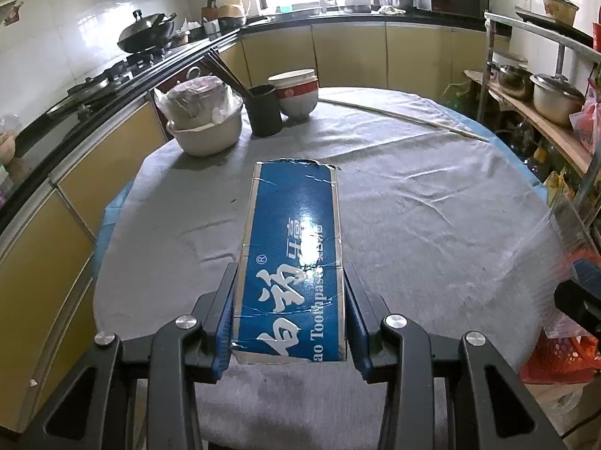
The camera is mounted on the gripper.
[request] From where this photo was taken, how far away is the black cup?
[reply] 58.5 centimeters
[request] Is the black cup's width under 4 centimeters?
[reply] no
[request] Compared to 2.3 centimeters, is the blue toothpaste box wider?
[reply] yes
